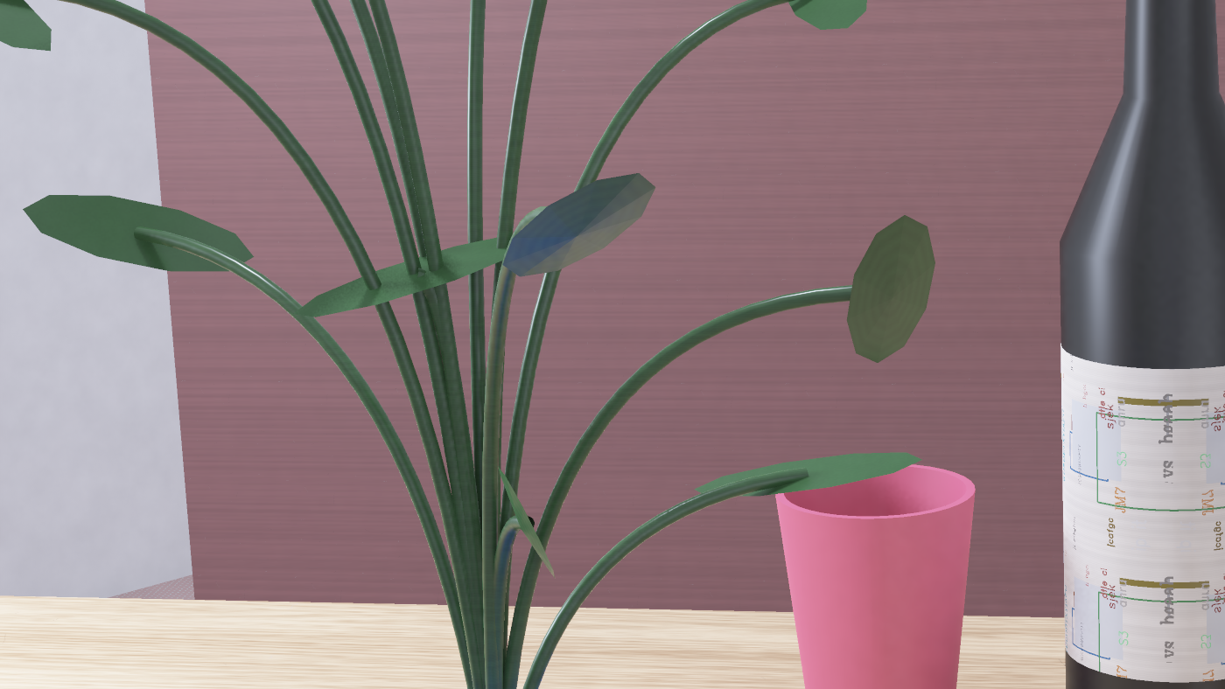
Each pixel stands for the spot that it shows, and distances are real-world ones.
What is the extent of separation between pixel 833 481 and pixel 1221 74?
75.5 cm

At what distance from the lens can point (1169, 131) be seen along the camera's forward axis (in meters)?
0.989

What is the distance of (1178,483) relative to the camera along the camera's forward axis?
99.8 cm

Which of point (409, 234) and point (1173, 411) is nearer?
point (409, 234)

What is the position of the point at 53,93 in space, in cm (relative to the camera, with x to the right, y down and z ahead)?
(-76.3, -34.2, 406.6)

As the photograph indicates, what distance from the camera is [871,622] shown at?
3.408 ft

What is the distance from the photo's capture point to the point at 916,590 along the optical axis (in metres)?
1.037

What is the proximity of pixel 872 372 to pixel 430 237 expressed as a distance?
2.695 ft

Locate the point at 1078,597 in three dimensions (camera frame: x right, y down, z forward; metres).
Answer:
(0.162, 0.088, 1.033)

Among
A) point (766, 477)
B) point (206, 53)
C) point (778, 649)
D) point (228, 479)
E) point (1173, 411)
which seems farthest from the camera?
point (228, 479)

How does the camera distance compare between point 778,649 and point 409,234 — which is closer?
point 409,234

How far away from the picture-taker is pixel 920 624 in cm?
104.2

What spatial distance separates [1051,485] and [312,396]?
403 millimetres

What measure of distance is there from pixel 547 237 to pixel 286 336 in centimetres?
101.9

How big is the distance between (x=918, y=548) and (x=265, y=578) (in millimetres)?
700

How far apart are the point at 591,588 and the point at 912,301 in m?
0.122

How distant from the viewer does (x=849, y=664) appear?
1047 millimetres

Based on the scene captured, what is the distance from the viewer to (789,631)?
1209 mm

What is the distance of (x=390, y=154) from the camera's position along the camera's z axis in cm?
158.8

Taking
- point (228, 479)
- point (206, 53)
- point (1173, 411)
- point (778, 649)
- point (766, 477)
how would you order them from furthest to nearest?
point (228, 479) > point (778, 649) > point (1173, 411) > point (766, 477) > point (206, 53)

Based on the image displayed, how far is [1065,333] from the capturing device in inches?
40.15

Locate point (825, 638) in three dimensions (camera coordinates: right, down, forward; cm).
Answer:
(7.5, 10.4, 104.9)

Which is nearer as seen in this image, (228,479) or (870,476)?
(870,476)
